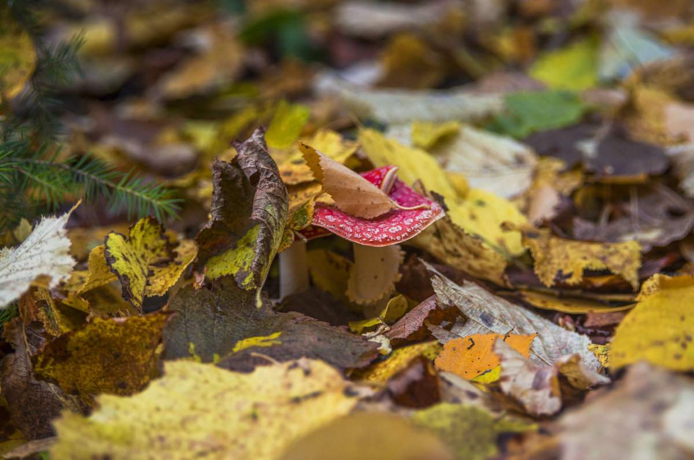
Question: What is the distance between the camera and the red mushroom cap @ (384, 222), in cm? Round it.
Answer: 25 cm

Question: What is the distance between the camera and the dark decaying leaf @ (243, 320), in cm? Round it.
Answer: 25 cm

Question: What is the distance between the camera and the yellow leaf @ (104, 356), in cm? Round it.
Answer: 24 cm

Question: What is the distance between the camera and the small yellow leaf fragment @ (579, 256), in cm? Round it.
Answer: 31 cm

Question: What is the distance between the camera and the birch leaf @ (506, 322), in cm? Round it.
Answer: 27 cm

